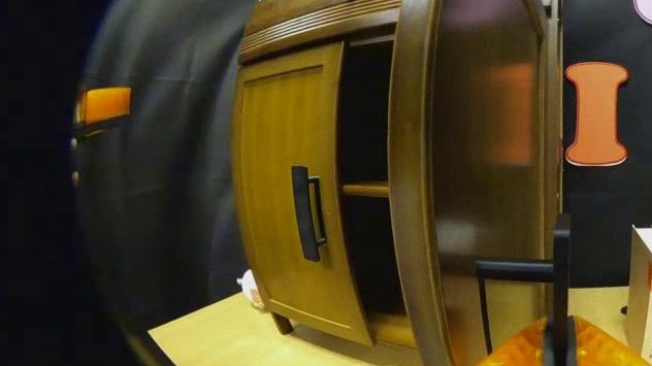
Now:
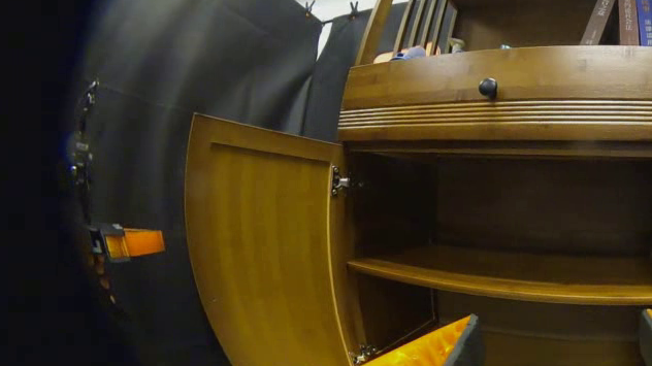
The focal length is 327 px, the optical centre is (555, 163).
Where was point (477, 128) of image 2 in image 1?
[336, 25]
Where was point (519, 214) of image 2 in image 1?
hidden
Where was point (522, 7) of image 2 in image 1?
out of view
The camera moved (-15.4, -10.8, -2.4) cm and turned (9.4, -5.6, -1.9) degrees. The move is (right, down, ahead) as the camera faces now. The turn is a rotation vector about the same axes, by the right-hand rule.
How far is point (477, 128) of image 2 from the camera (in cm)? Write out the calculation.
Same point in image 1: (336, 25)
Lens distortion: too large to triangulate
Depth ~ 41.8 cm
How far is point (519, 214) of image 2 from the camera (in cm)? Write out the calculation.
Same point in image 1: hidden, so can't triangulate
Depth ~ 81.5 cm
